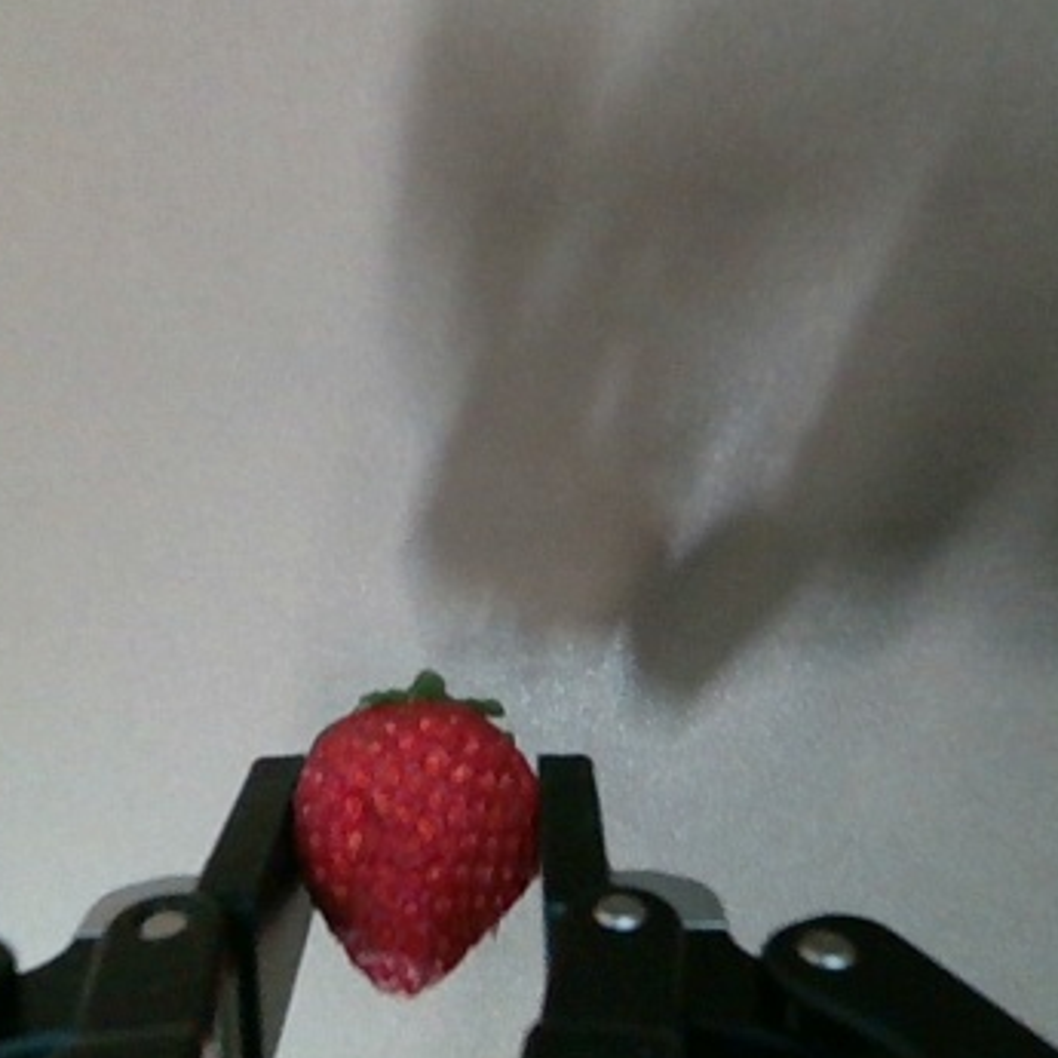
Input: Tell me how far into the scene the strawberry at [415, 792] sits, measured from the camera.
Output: about 13.9 cm
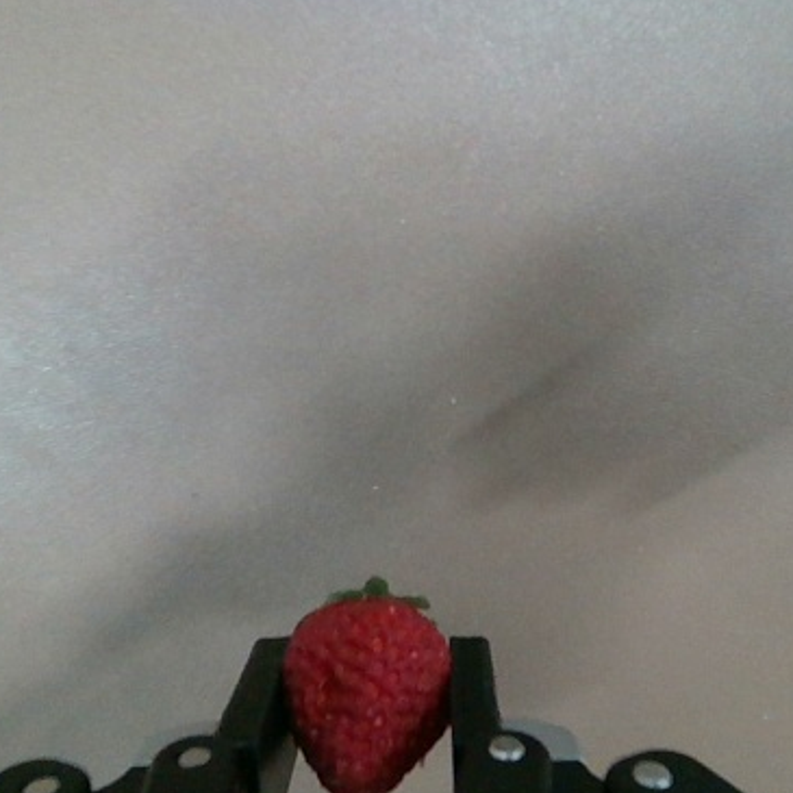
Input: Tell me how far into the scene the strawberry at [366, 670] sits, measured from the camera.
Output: about 13.9 cm
